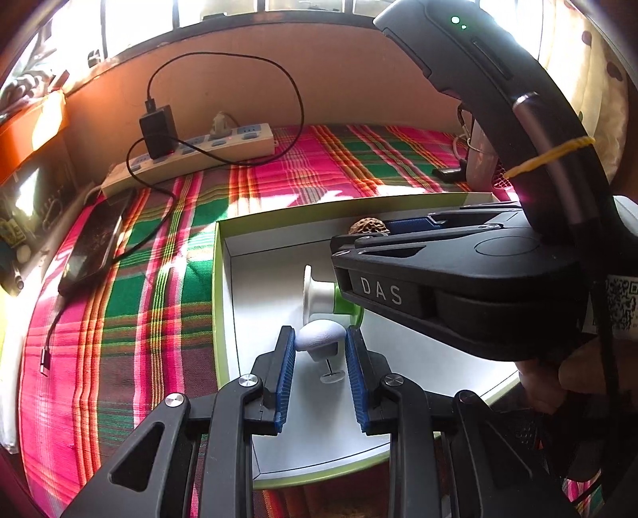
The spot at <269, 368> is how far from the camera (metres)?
0.087
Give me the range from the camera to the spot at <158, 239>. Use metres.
0.187
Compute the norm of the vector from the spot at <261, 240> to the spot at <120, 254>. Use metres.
0.147
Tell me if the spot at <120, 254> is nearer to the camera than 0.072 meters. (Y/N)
N
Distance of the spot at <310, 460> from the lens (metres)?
0.092
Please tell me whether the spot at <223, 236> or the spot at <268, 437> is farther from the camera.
spot at <223, 236>
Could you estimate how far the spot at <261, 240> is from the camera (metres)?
0.165
